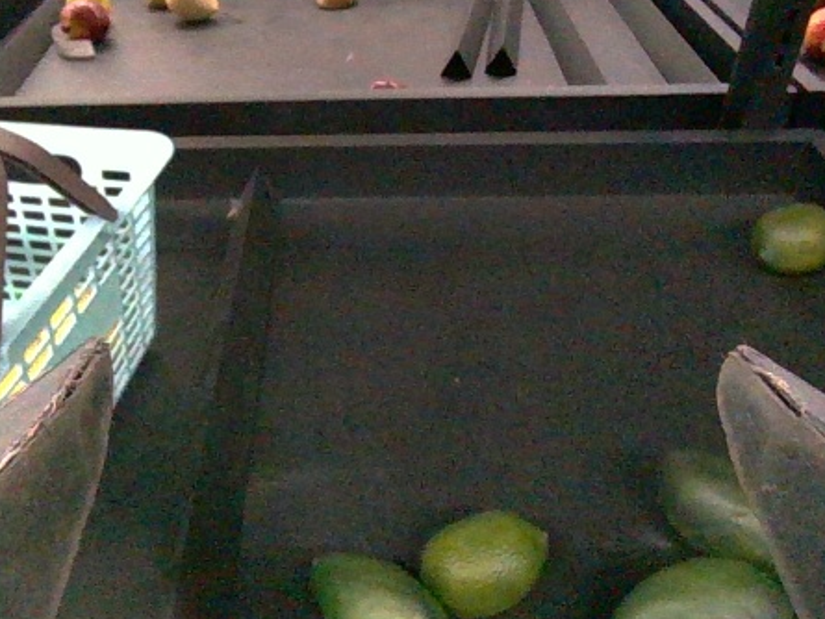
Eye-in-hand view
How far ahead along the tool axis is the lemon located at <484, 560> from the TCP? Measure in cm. 20.1 cm.
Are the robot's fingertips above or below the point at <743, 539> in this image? Above.
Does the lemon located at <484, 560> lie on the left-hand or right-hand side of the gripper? Right.
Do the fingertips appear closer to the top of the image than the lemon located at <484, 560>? Yes.
